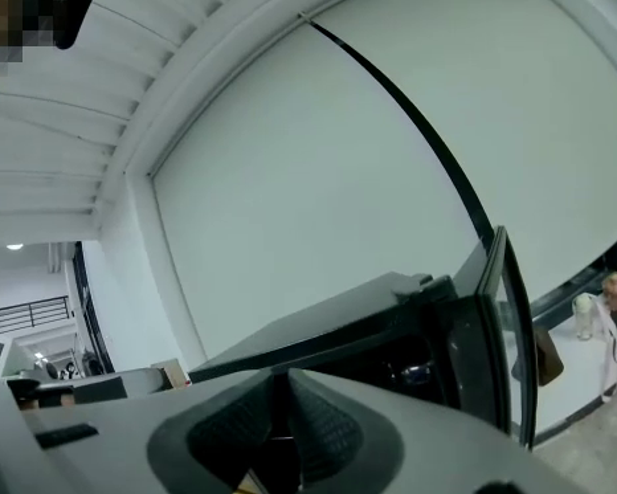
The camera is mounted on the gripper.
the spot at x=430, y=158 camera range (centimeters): 79
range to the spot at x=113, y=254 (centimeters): 151
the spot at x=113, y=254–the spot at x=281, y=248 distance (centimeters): 194
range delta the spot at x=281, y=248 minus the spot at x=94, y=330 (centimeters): -165
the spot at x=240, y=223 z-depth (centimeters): 111
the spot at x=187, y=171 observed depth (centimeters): 128
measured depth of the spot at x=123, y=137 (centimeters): 123
